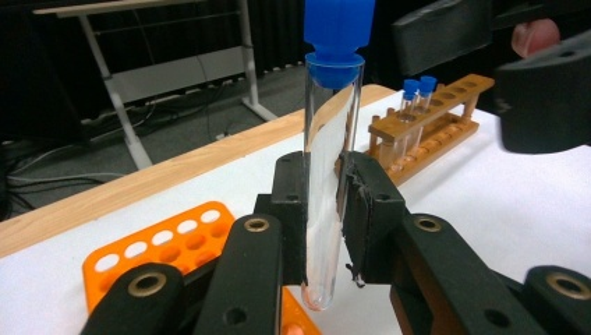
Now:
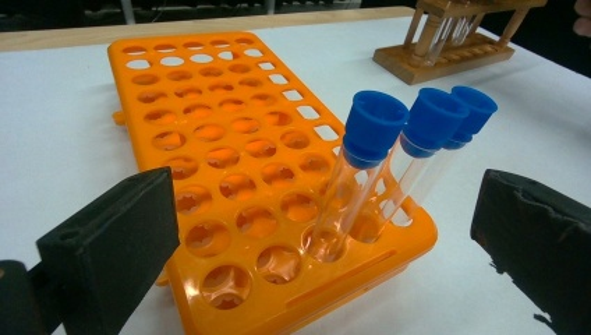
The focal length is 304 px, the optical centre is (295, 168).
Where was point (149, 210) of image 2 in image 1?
on the gripper
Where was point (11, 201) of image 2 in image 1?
out of view
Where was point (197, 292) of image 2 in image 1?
out of view
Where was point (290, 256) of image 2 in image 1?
out of view
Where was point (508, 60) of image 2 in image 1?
[475, 134]
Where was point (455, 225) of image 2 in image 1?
out of view
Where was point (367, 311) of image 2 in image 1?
out of view
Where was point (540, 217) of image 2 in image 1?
on the gripper
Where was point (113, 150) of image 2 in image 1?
out of view
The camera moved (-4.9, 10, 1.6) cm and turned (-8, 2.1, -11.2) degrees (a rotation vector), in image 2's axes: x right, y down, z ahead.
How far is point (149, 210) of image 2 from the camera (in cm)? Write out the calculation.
In image 1: it moves with the camera, so can't triangulate
Estimated depth ≈ 7.4 cm
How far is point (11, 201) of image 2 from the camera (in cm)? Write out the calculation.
In image 1: out of view, so can't triangulate
Estimated depth ≈ 18.1 cm
